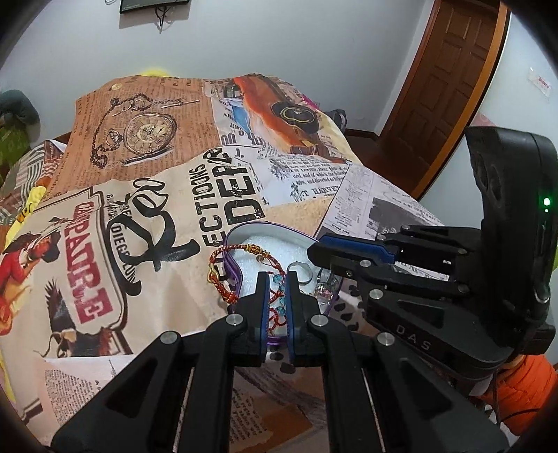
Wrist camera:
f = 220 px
the depth at the purple-rimmed oval jewelry box @ (x=265, y=228)? 18.3 centimetres
Who is nearer to the camera, the spot at pixel (x=256, y=350) or the bedspread @ (x=146, y=195)? The spot at pixel (x=256, y=350)
Please tell me the depth of the spot at pixel (x=250, y=44) as seen from the camera. 96.4 centimetres
